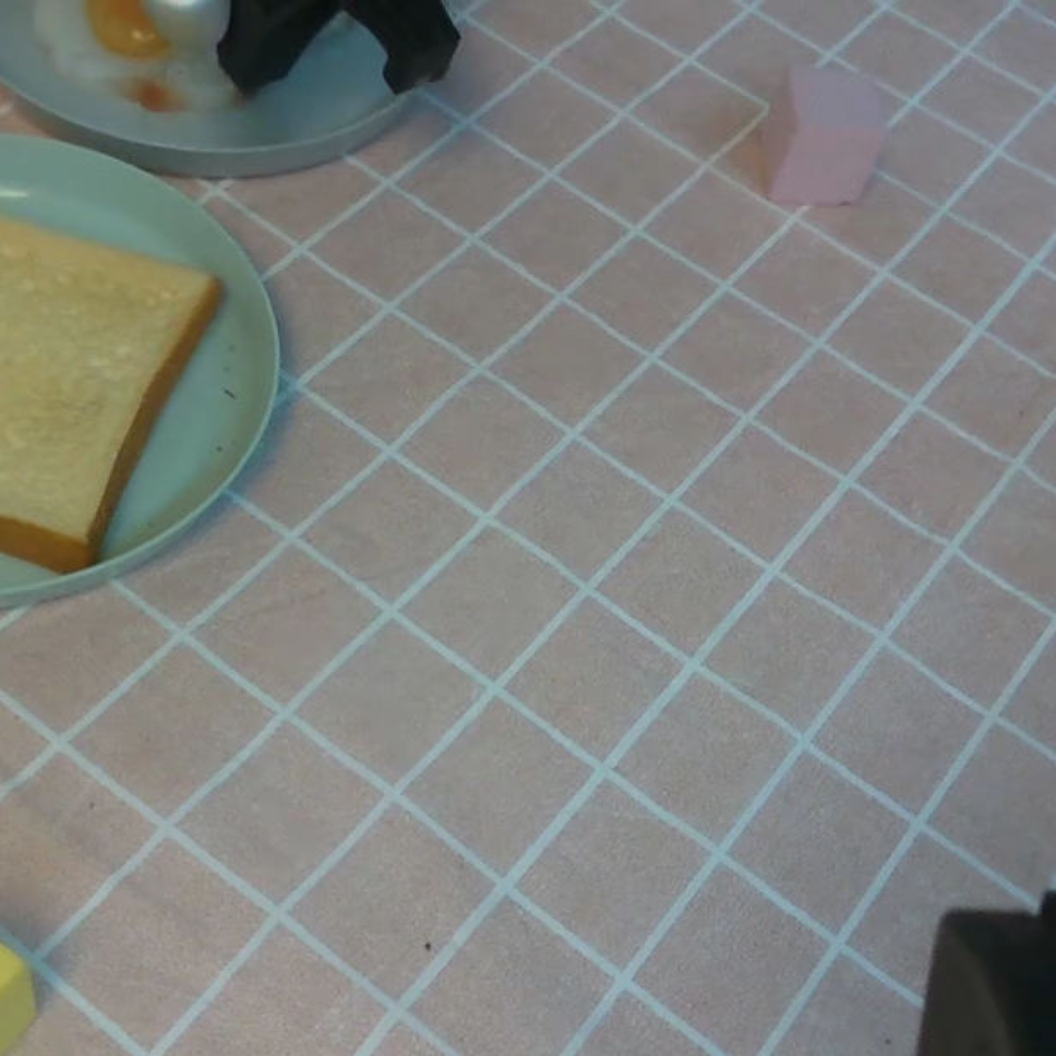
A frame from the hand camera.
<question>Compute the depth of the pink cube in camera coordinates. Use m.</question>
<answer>0.562 m</answer>
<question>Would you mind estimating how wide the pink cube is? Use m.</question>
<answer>0.046 m</answer>
